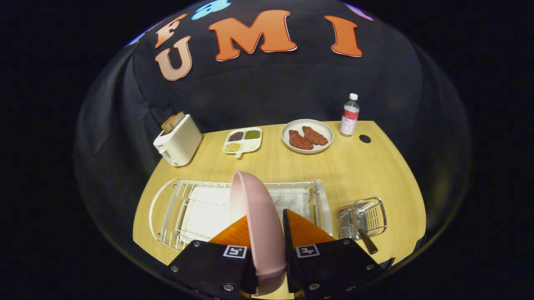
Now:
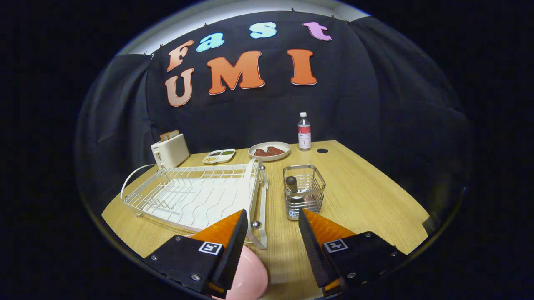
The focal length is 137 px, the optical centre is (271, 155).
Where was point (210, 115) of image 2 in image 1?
[222, 85]
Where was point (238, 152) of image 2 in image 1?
[265, 132]
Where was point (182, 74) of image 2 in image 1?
[175, 45]
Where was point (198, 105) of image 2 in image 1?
[203, 74]
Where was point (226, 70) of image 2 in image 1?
[238, 31]
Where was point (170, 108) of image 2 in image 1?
[168, 83]
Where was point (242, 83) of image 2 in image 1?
[264, 45]
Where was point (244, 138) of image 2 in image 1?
[270, 111]
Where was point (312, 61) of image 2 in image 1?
[356, 32]
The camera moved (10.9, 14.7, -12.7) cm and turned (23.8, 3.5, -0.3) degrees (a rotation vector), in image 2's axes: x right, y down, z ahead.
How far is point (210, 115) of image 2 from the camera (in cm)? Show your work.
Match in image 1: (222, 85)
Lens distortion: too large to triangulate
Estimated depth ~ 73.8 cm
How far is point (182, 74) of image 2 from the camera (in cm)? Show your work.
Match in image 1: (175, 45)
Lens distortion: too large to triangulate
Estimated depth ~ 61.1 cm
